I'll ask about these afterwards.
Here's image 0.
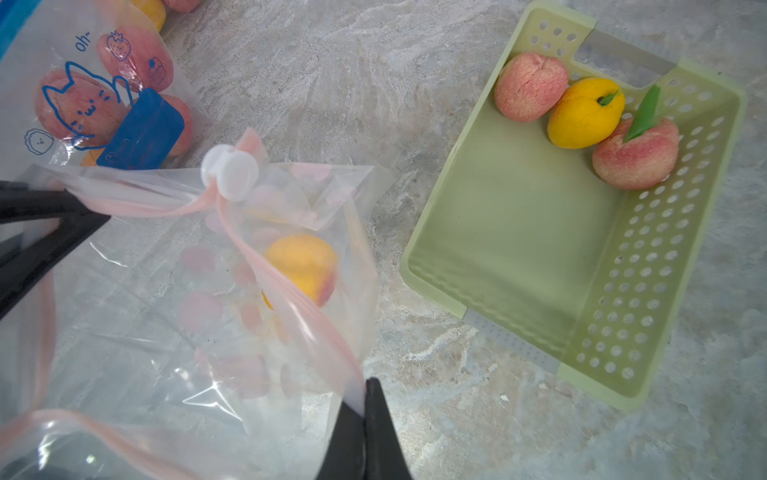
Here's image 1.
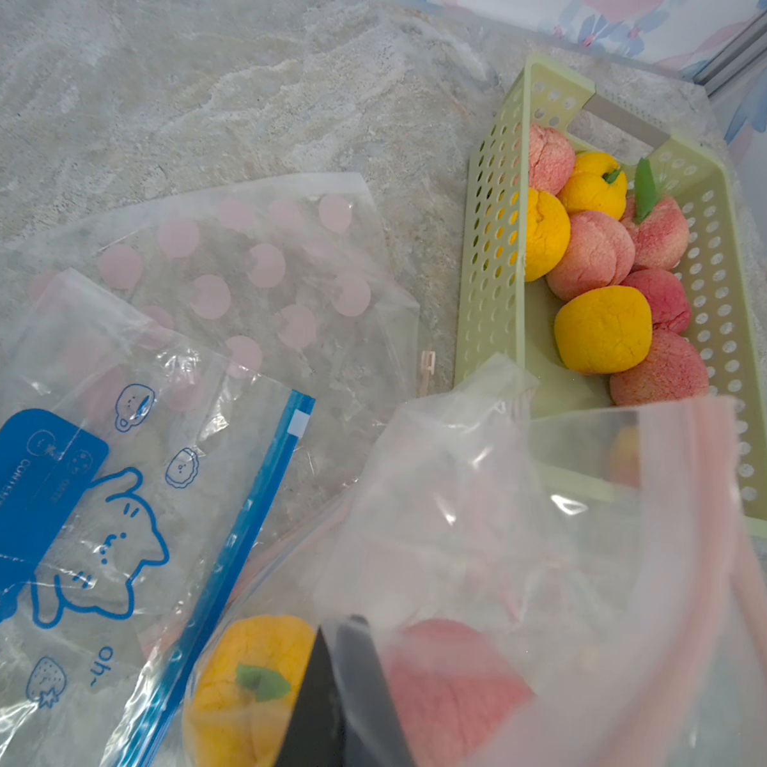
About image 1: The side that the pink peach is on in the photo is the right.
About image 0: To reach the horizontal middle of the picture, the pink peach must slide right.
